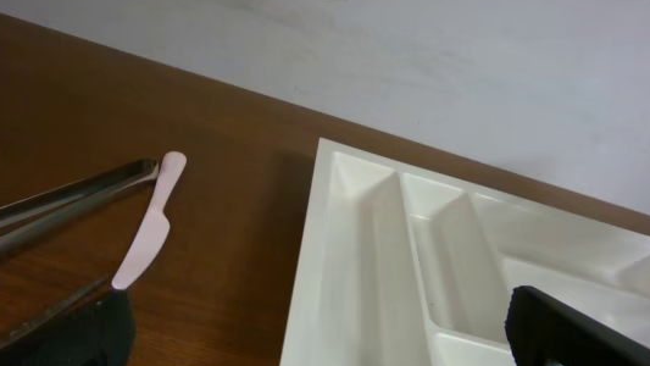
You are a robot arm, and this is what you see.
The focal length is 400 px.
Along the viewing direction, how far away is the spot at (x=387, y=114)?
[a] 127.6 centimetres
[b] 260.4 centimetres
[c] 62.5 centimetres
c
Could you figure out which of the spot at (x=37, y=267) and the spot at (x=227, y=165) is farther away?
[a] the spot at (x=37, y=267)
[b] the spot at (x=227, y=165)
b
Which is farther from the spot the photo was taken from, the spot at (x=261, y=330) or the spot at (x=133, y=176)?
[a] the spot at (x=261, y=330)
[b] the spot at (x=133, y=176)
b
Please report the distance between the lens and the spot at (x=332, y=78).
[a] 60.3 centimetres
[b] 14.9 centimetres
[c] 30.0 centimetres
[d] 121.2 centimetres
a
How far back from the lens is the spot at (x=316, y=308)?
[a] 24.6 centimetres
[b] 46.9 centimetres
a
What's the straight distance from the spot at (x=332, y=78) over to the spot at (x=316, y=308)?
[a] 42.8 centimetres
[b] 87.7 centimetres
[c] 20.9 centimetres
a
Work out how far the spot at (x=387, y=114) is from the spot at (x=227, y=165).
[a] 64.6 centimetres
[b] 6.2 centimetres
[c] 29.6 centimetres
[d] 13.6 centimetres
c
